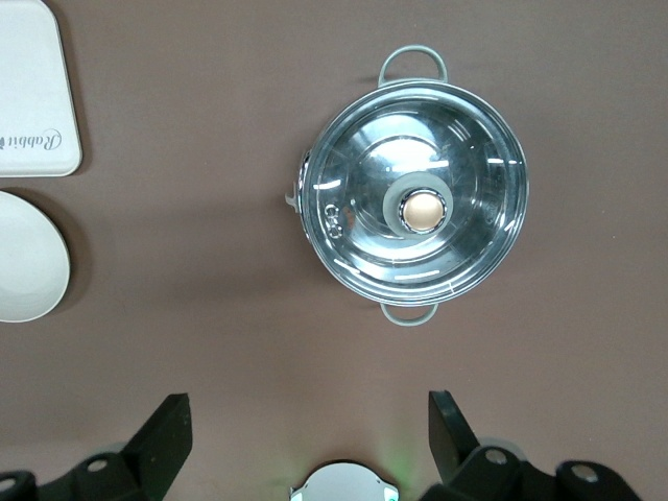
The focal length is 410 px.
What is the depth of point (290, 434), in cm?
67.1
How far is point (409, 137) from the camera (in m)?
0.482
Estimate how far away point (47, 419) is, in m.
0.670
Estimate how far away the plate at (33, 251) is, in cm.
61.9
